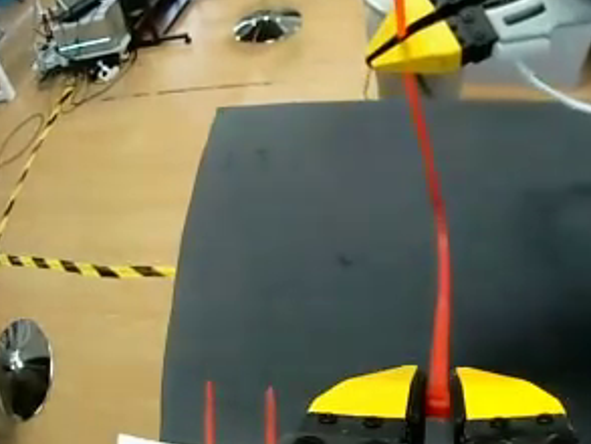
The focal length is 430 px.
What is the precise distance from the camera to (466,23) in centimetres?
19.0

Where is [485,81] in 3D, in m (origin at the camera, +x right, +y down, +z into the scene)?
(0.818, -0.629, 1.686)

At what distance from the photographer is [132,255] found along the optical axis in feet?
4.871

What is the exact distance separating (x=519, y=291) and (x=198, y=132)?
1.583 meters

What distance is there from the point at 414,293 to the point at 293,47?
186.3 cm

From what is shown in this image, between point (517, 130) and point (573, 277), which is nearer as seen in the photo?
point (573, 277)

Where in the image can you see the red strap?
(442,275)

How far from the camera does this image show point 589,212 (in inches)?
17.09

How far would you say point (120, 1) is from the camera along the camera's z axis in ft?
6.631

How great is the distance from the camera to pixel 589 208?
0.437 metres

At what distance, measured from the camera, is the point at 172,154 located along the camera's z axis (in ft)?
5.666

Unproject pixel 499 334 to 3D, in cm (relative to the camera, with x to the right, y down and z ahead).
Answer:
(19.7, 11.7, 38.4)

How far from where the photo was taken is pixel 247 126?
0.600 meters

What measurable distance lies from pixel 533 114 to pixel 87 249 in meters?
1.560

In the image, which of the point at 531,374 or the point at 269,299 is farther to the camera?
the point at 269,299

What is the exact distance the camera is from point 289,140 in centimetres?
57.3

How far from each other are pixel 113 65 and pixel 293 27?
1.049m

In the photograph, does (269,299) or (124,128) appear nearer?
(269,299)
